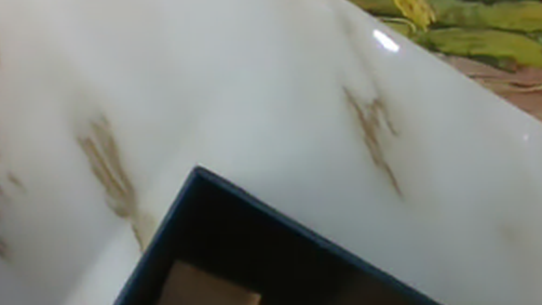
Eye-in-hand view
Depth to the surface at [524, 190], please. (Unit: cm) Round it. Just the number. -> 30
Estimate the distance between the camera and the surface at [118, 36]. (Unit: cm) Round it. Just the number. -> 31
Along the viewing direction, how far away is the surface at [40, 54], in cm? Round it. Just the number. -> 31
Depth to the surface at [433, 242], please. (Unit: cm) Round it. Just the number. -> 30
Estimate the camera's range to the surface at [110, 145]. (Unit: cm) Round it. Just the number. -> 30
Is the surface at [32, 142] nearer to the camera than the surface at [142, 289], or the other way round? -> surface at [142, 289]
